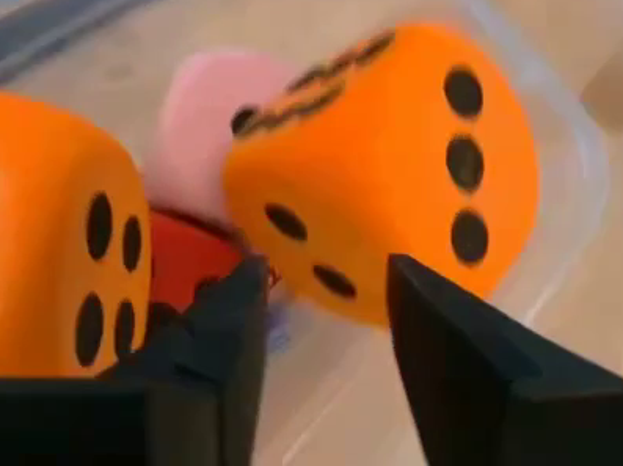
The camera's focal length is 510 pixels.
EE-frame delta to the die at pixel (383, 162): Right 19 millimetres, then up 16 millimetres, then forward 34 millimetres.
